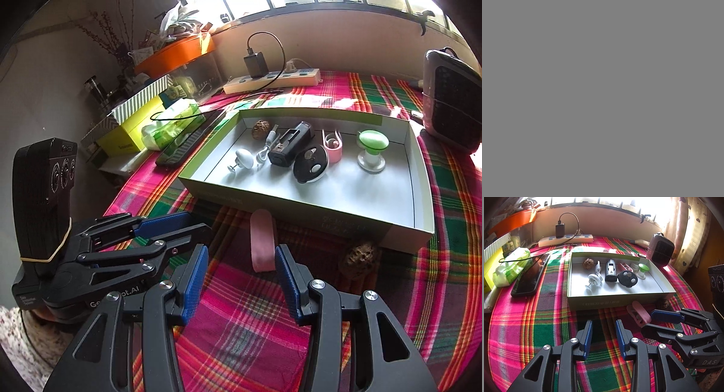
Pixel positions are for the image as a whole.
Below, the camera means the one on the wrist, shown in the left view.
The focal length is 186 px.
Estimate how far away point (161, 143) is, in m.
0.341
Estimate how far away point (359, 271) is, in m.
0.095
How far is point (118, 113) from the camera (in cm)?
30.9
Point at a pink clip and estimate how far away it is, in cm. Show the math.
Pixel: (262, 241)
Edges: (250, 241), (277, 239)
Apparent size = sqrt((277 - 250)**2 + (241 - 239)**2) = 27 px
Real size ~ 2.0 cm
Depth = focal length * real size / apparent size = 186 * 2.0 / 27 = 13.8 cm
